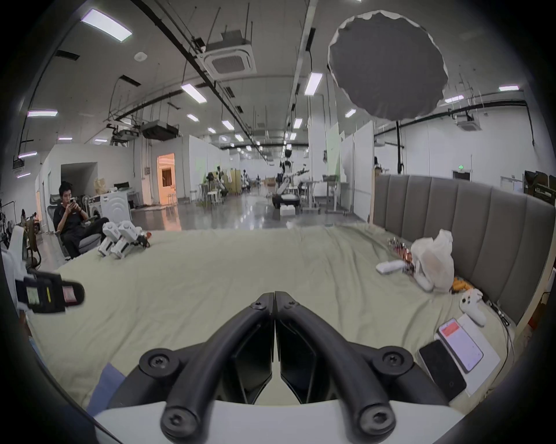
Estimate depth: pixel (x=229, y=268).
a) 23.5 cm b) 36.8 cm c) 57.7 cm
c)
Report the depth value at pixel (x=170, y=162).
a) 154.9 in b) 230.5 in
b)
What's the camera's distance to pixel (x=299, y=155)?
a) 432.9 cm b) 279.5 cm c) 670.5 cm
c)
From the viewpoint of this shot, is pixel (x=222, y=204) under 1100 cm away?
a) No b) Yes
b)
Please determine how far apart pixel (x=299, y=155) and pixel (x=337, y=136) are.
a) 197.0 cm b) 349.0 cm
b)
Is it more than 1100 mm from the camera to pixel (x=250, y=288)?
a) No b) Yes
a)
